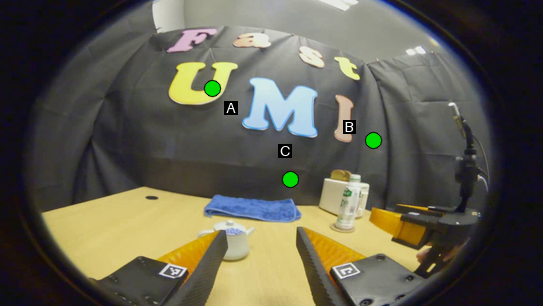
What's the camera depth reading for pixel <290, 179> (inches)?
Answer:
27.8
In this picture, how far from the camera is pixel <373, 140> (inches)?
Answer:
31.3
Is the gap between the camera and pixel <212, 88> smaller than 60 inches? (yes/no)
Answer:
yes
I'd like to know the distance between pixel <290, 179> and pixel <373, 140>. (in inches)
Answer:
23.3
